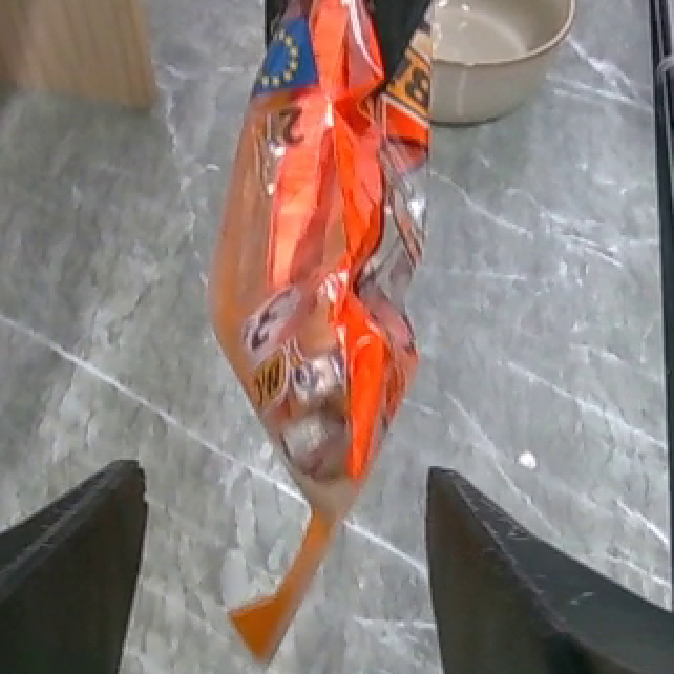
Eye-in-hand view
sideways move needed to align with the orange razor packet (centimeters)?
right: 0.6 centimeters

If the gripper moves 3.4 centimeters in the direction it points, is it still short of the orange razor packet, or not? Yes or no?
no

